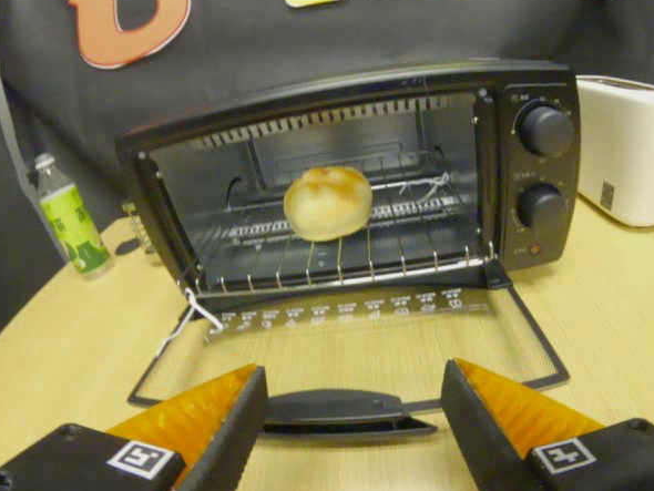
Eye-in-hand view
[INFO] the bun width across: 2.5 inches
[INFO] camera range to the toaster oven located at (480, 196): 9.9 inches
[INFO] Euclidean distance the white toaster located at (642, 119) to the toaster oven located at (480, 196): 8.0 inches
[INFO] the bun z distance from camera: 10.0 inches
